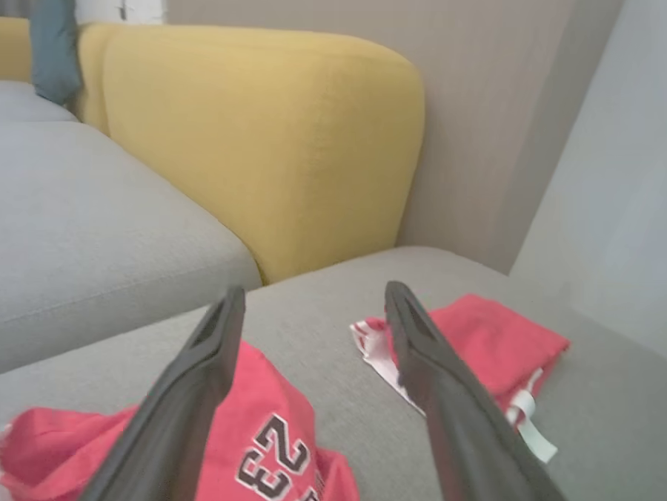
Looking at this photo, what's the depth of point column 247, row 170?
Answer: About 65.4 centimetres
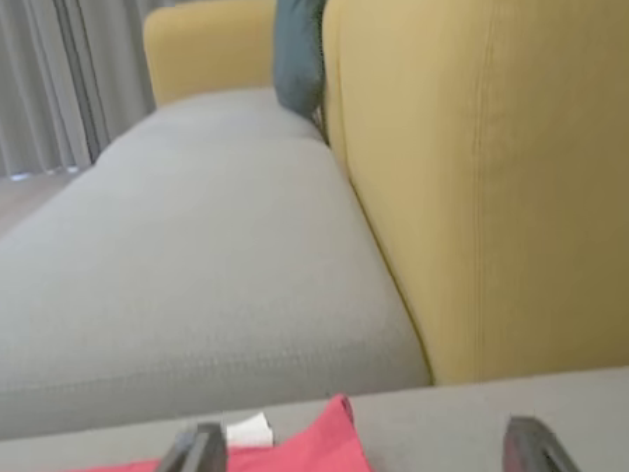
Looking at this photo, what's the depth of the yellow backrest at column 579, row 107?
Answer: About 49.3 centimetres
